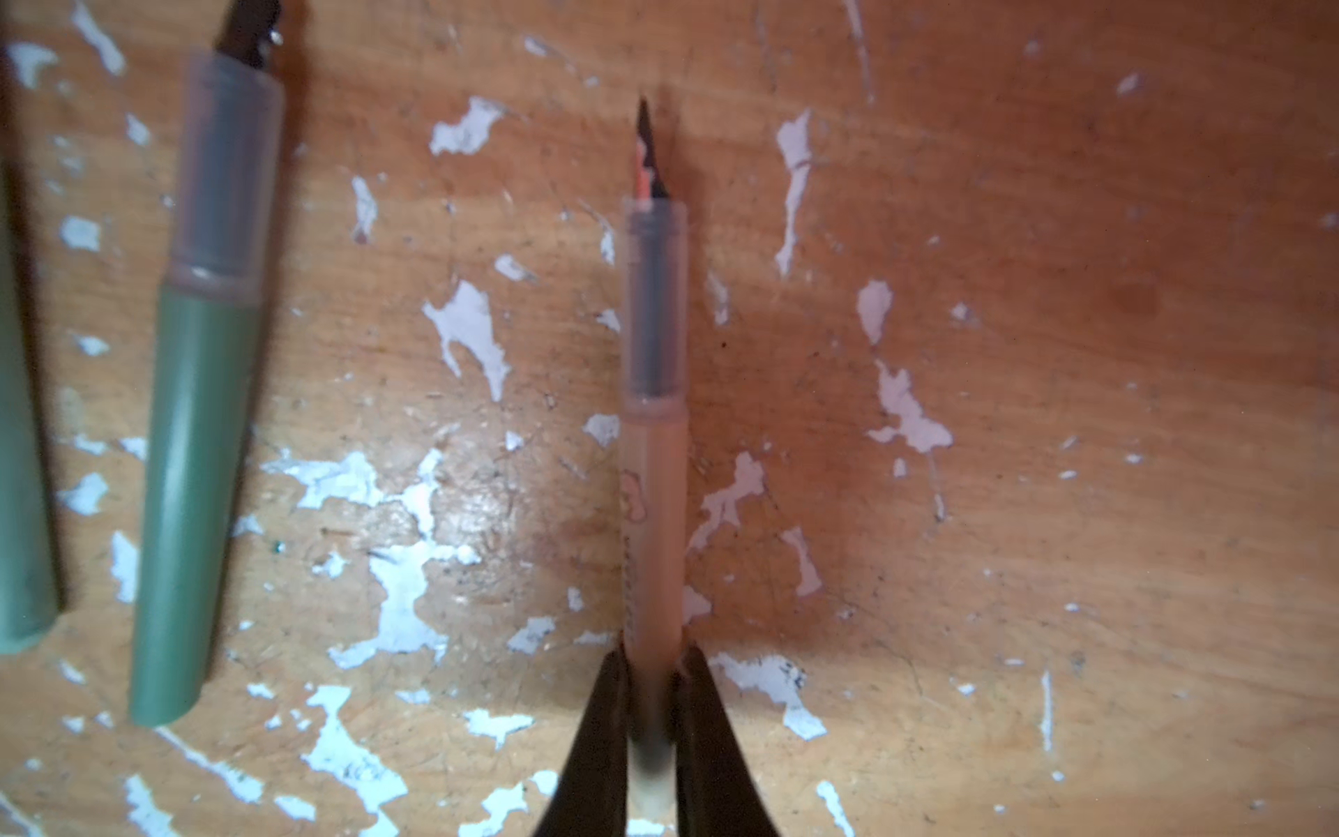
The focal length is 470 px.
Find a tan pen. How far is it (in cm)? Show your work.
Pixel: (657, 652)
Endpoints: (620, 452), (686, 452)
Apparent span = 686 - 620 = 66 px
True span ≈ 1.2 cm
Depth = focal length × true span / apparent span = 470 × 1.2 / 66 = 8.5 cm
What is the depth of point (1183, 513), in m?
0.093
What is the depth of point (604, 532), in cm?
9.1
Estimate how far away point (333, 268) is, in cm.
7.9
